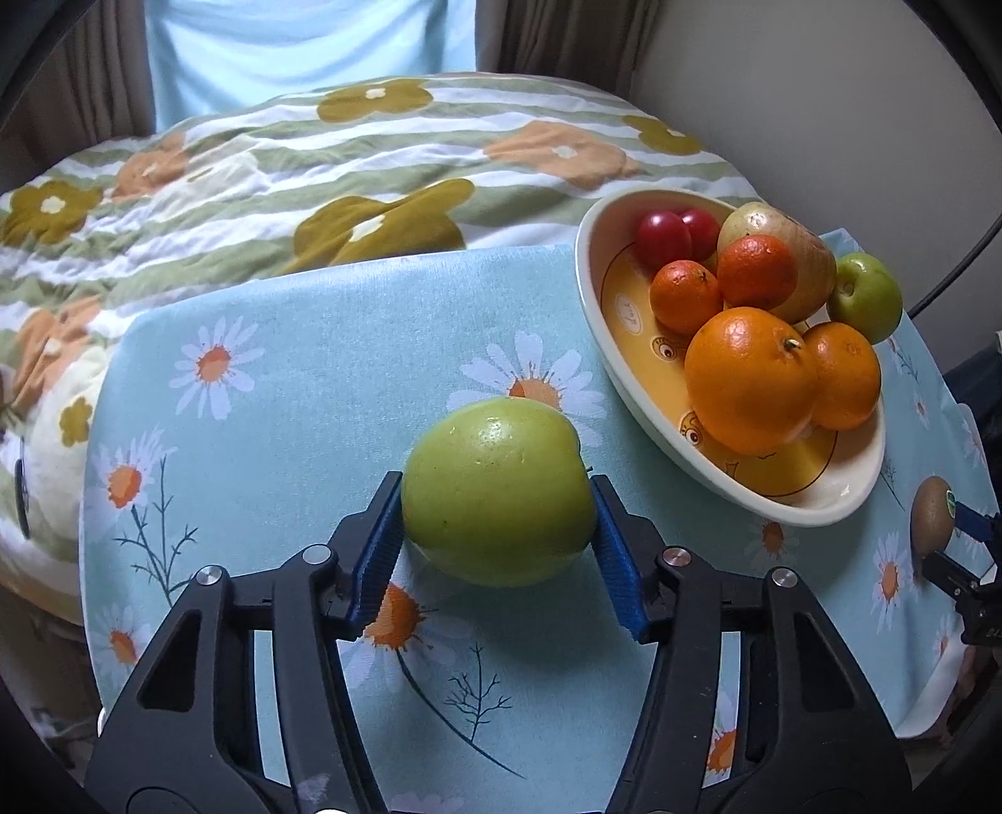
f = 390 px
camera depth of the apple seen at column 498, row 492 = 8.5 centimeters
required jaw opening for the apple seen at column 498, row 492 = 5.0 centimeters
